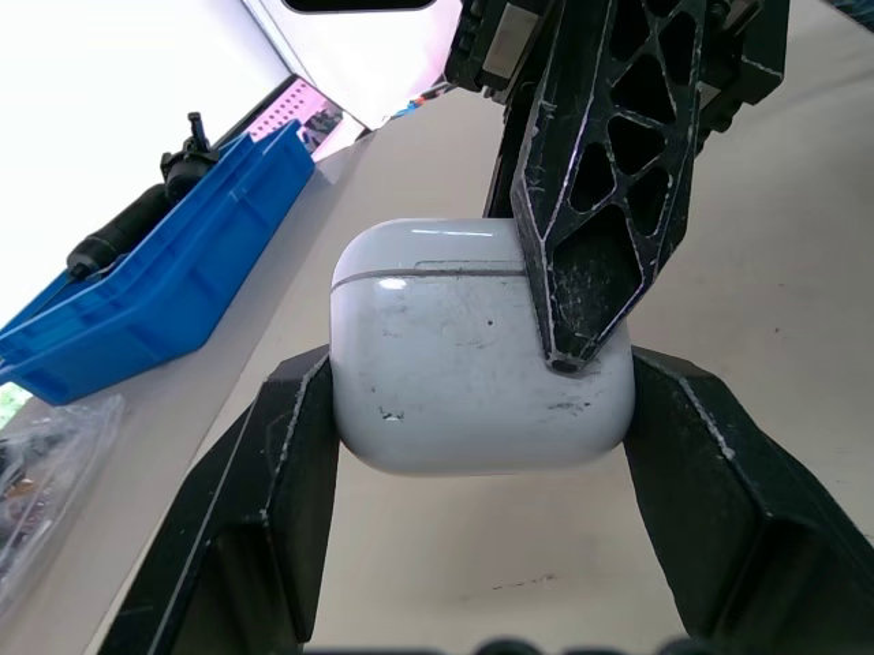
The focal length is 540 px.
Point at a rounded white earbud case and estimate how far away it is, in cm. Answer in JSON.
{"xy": [447, 389], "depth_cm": 8.0}
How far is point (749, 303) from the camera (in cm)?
18.5
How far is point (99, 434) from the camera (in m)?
0.365
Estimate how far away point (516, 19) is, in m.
0.105
